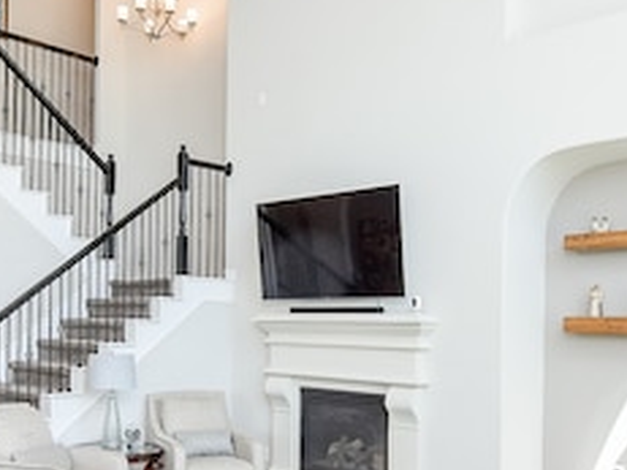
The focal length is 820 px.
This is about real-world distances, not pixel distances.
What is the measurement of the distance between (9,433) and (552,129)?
3847 millimetres

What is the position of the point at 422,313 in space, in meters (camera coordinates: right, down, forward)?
(0.72, 0.56, 5.55)

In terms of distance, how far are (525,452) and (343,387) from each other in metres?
1.33

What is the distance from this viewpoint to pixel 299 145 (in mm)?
6533

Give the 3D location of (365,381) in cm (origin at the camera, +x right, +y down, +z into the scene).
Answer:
(36, 106, 573)

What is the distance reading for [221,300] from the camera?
678cm

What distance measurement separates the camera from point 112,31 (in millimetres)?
9175

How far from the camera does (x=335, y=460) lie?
5911mm

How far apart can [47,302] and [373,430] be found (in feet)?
11.0

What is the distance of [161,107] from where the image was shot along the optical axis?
8.72 meters

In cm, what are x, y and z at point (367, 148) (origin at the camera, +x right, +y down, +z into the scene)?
(38, -60, 609)

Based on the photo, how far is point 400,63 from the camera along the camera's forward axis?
5.96 metres

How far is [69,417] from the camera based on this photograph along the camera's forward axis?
18.9ft

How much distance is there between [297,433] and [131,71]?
15.8 feet

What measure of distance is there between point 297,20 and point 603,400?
369cm

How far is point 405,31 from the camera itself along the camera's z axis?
5.96 m

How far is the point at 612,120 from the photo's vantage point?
4.90 meters

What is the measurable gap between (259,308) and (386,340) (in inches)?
56.1
